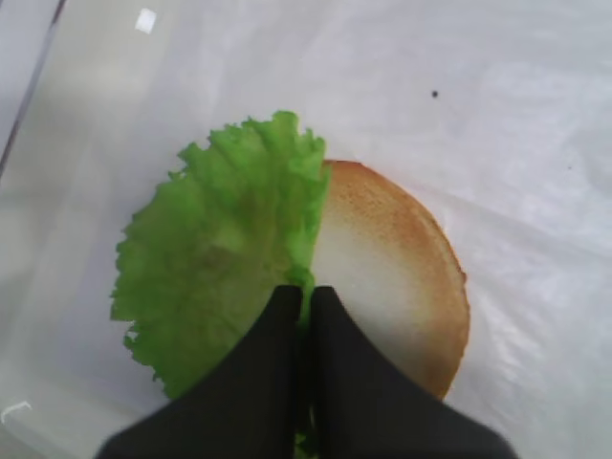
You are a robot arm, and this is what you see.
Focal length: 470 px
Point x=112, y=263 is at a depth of 7.2 in.
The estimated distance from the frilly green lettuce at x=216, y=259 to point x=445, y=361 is 3.1 in.
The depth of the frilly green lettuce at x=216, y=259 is 5.9 in.
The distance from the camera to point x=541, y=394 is 6.1 in.
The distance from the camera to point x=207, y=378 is 3.0 in.
